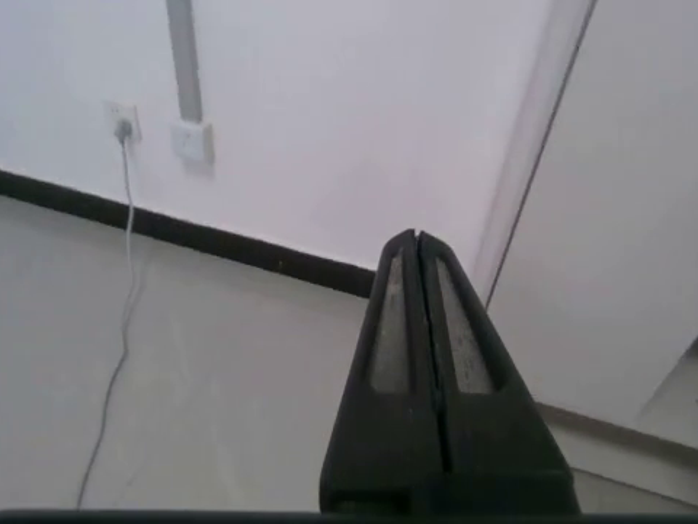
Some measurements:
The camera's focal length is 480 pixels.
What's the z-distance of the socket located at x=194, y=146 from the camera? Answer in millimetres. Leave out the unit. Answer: 635
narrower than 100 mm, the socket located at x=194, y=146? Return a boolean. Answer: True
